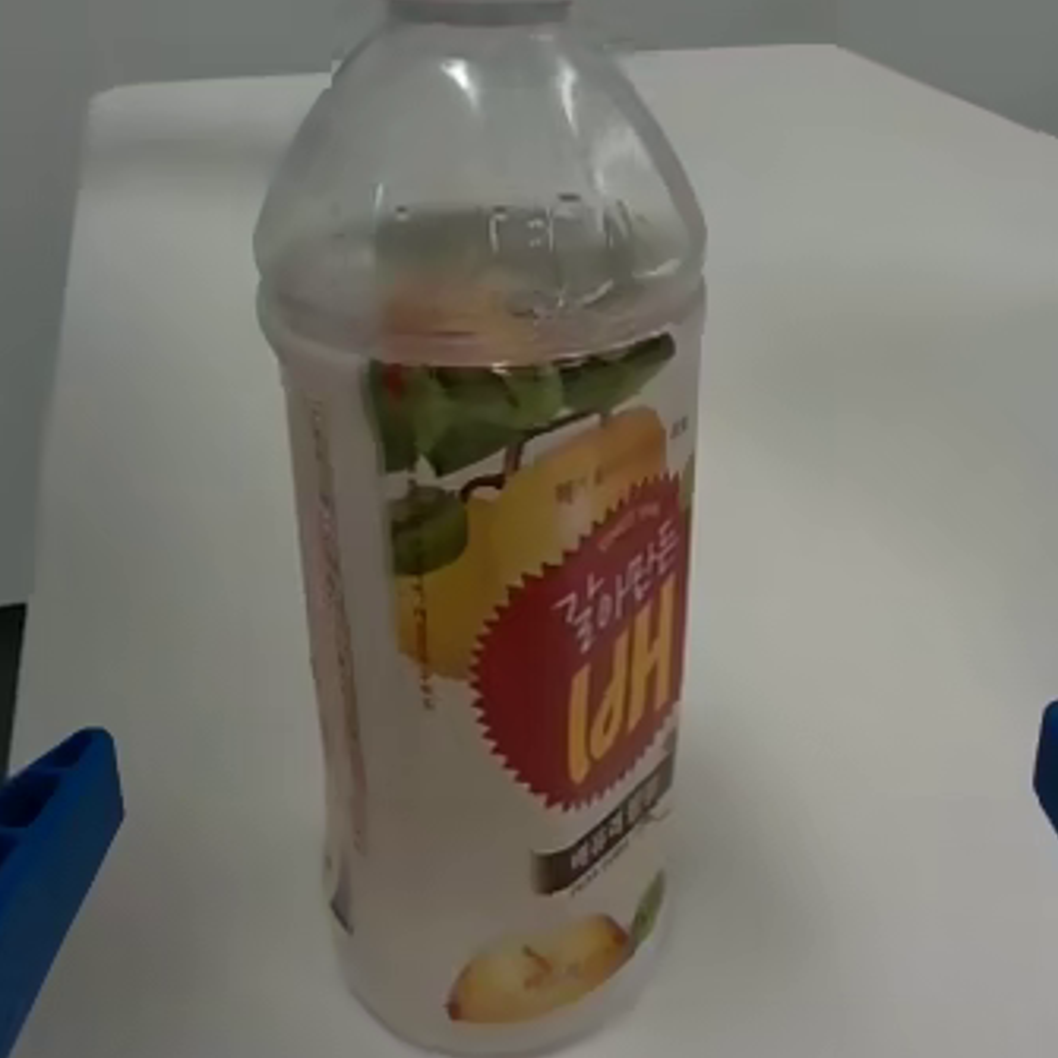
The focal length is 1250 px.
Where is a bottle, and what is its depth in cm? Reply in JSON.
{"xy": [481, 298], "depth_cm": 16.2}
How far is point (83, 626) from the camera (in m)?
0.335
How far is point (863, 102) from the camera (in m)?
0.882
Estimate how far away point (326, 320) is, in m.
0.167
